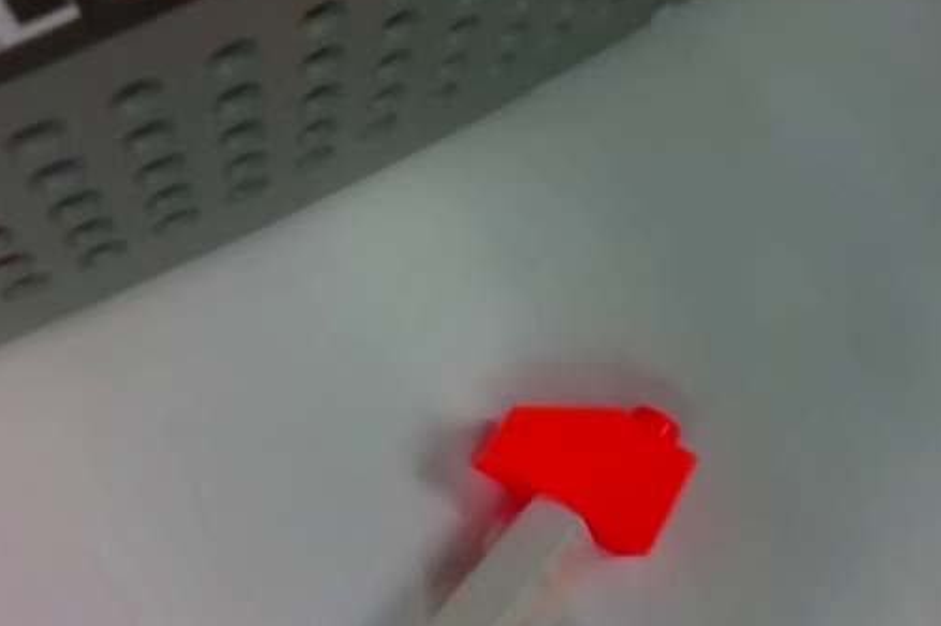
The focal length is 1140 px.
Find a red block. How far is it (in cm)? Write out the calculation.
Position in the image: (616, 466)
Edge pixels: (517, 408), (672, 505)
Apparent size = sqrt((672 - 517)^2 + (505 - 408)^2) = 183 px
Actual size ≈ 2.9 cm
Distance from the camera = focal length * actual size / apparent size = 1140 * 2.9 / 183 = 18.1 cm
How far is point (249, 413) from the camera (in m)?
0.186
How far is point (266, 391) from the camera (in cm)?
18.7
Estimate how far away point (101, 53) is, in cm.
9.9
